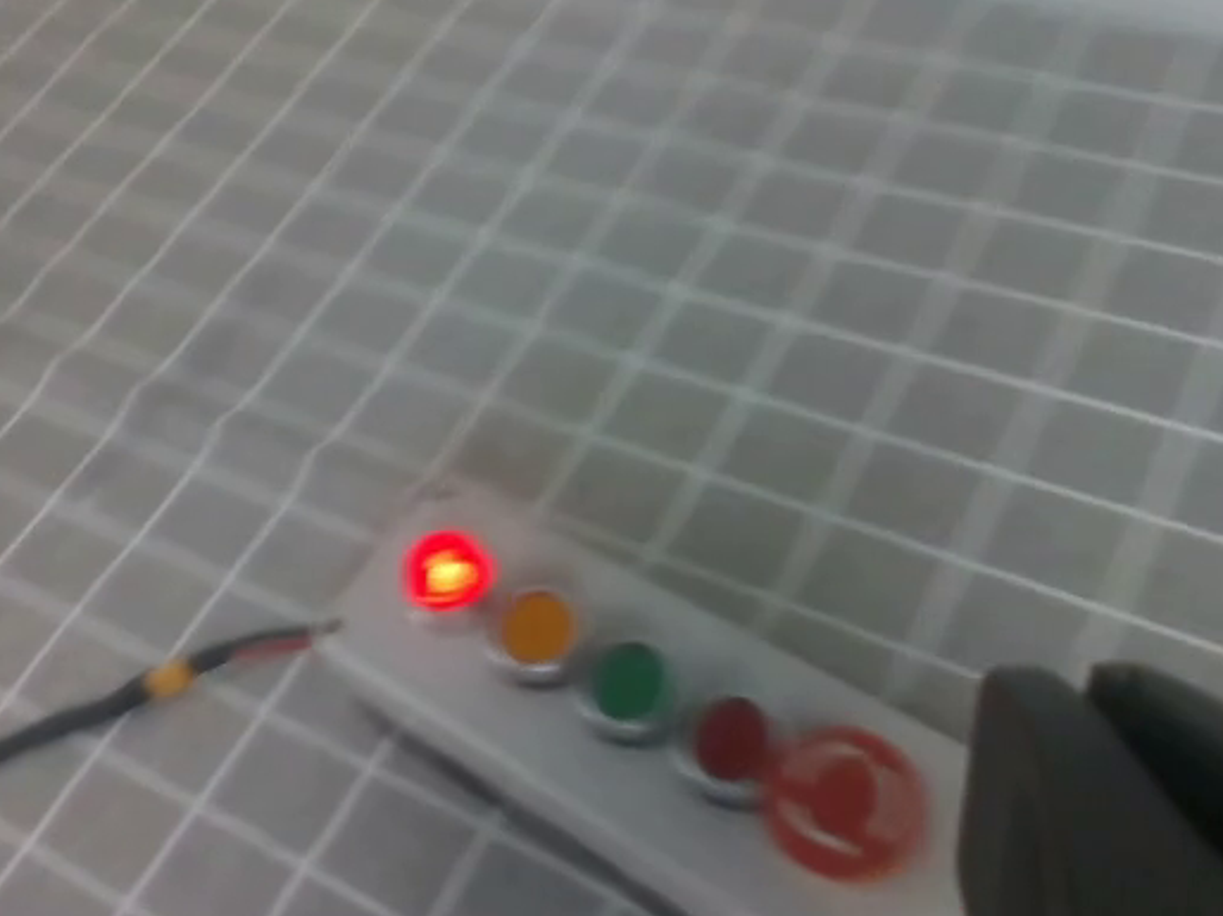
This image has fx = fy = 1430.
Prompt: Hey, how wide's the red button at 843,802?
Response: approx. 1.6 inches

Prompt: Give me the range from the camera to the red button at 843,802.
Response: approx. 14.4 inches

